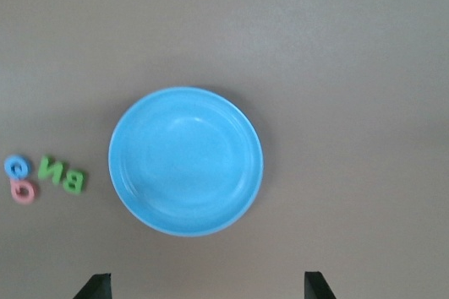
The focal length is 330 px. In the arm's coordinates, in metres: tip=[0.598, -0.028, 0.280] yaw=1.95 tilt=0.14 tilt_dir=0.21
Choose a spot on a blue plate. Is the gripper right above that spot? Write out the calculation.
Blue plate: pixel (186, 160)
Going straight down, the gripper lands at: (223, 151)
Offset right in the image ≈ -0.050 m
Offset up in the image ≈ -0.012 m
Image right, in the arm's axes = (cos(yaw), sin(yaw)) = (cos(1.95), sin(1.95)) = (-0.370, 0.929)
Image up, in the arm's axes = (-sin(yaw), cos(yaw)) = (-0.929, -0.370)
Move = offset right × image right + offset up × image up = -0.050 × (-0.370, 0.929) + (-0.012) × (-0.929, -0.370) = (0.030, -0.042) m
Target = tip + move = (0.598, -0.028) + (0.030, -0.042) = (0.628, -0.070) m
Distance to move = √(0.030² + (-0.042)²) = 0.052 m
Lined up (within 0.02 m)? 0.052 ≥ 0.02, so no
